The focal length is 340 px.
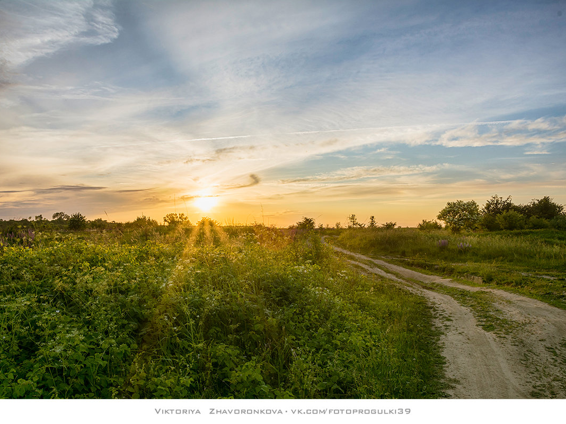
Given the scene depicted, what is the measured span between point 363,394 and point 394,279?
30.7 ft

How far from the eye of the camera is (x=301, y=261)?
357 inches

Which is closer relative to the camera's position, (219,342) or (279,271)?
(219,342)

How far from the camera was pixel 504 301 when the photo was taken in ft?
25.6

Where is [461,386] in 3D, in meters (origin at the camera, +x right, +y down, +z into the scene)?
(2.12, 2.07, 3.99)

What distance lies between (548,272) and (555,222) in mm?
14568

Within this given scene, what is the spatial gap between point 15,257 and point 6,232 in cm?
382

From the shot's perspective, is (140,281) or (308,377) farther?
(140,281)

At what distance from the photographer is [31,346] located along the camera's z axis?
3834mm

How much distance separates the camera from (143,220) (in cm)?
1343

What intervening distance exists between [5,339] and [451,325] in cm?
694

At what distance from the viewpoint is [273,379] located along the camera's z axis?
4.02m

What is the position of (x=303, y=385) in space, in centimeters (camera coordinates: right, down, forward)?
(22, 188, 367)

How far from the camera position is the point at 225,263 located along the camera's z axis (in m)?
6.41

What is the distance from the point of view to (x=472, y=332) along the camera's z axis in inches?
235

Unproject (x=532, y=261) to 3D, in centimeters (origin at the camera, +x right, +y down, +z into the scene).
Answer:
(949, 190, 1279)

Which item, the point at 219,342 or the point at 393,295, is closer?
the point at 219,342

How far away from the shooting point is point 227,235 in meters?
11.1

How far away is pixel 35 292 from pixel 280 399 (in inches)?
158

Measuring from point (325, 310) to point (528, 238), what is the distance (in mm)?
17086

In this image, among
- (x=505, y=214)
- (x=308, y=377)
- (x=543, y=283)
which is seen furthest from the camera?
(x=505, y=214)

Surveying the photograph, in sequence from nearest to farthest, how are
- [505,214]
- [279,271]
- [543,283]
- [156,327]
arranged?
[156,327]
[279,271]
[543,283]
[505,214]

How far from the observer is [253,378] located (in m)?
3.61
